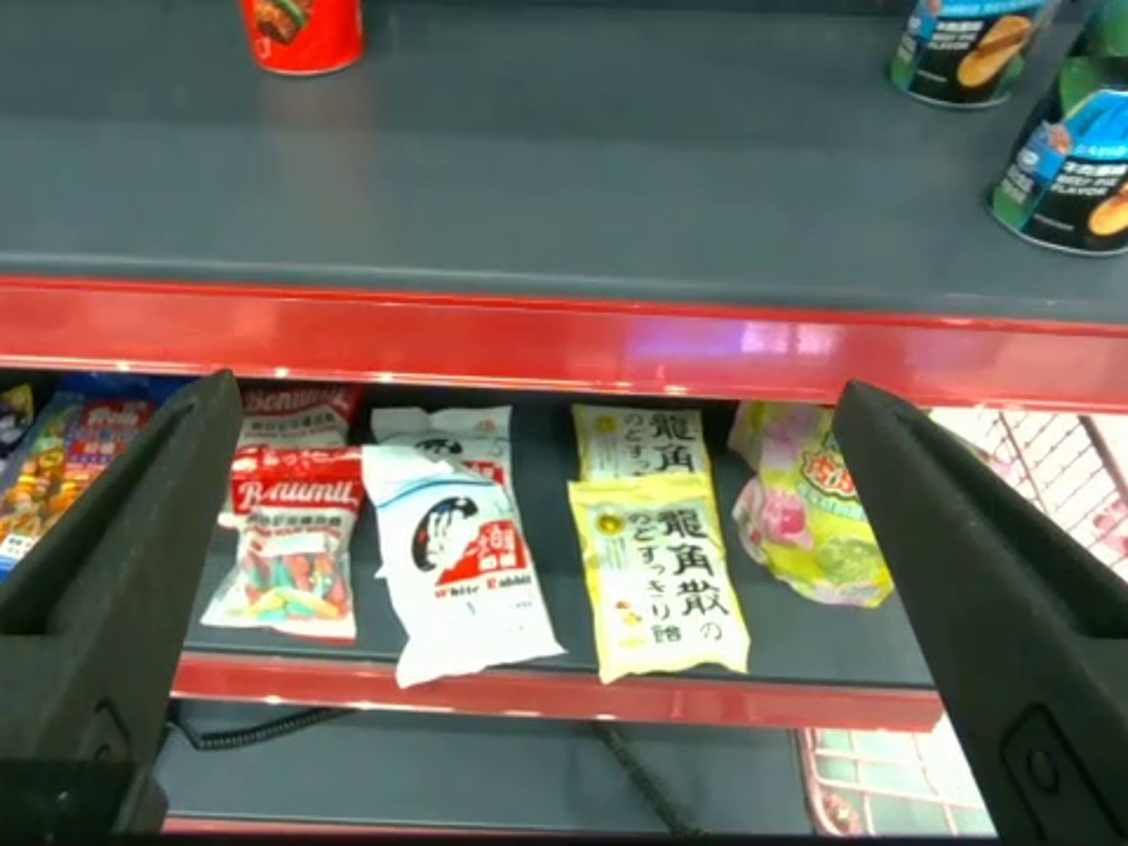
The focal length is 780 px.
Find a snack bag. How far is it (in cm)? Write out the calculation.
Position in the image: (666, 609)
Edges: (587, 588), (724, 565)
Apparent span = √((724 − 587)² + (588 − 565)²) = 139 px
Actual span ≈ 11.2 cm
Depth = focal length × actual span / apparent span = 780 × 11.2 / 139 = 62.8 cm
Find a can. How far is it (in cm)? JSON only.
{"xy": [948, 71], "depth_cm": 39.1}
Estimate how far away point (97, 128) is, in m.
0.38
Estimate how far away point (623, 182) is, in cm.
35.6
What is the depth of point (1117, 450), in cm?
49.3
